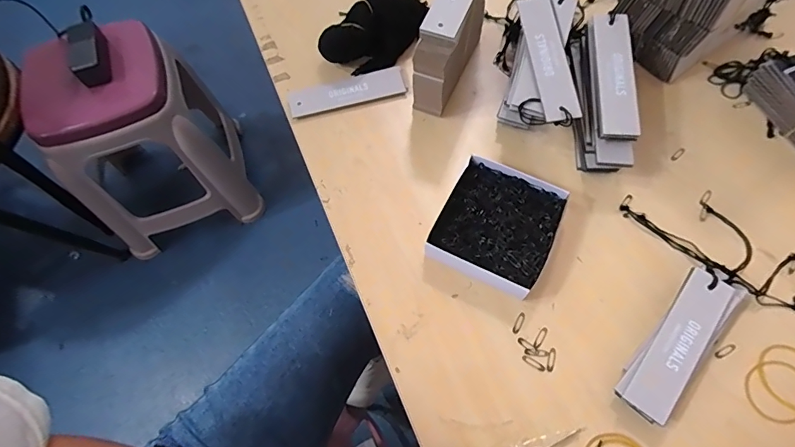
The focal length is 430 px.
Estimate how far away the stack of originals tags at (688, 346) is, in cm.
34.0
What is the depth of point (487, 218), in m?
0.378
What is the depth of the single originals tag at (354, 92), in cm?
47.4
